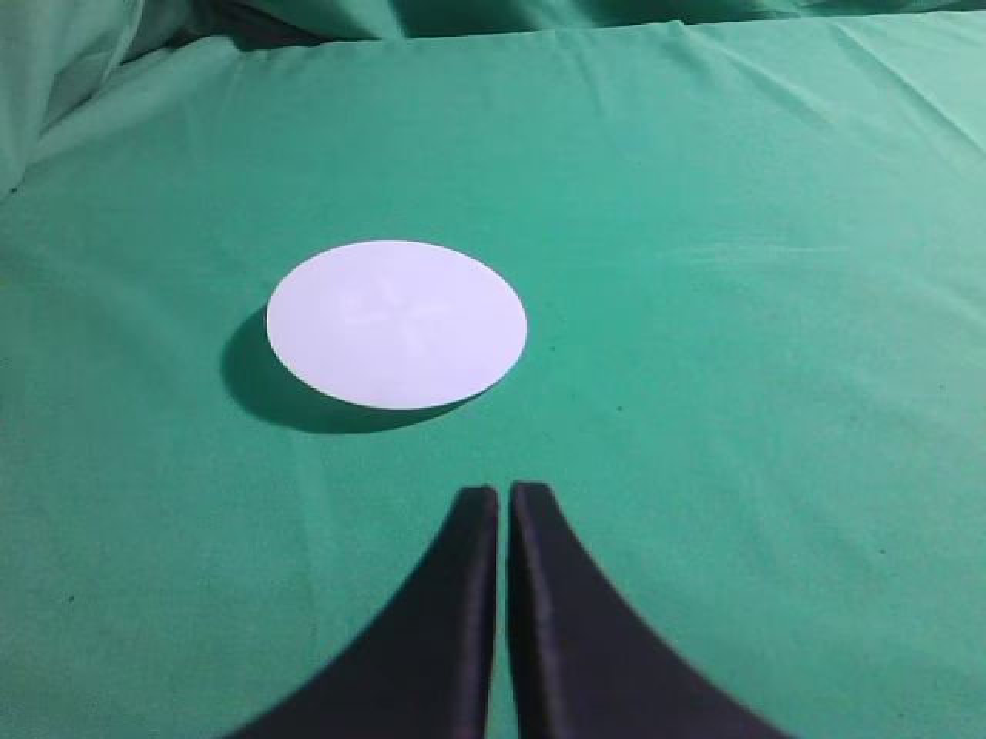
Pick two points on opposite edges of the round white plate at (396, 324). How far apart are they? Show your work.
Real size ~ 11.7 cm
Edges: (265, 324), (527, 324)
Size in the image = 527 - 265 = 262 px
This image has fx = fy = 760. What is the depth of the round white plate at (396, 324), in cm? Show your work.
Distance from the camera = focal length * real size / size in the image = 760 * 11.7 / 262 = 33.9 cm
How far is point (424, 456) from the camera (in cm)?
29.2
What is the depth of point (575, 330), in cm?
35.0
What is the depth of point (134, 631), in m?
0.239
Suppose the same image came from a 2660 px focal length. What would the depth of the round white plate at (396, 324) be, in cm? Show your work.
Distance from the camera = focal length * real size / size in the image = 2660 * 11.7 / 262 = 118.8 cm
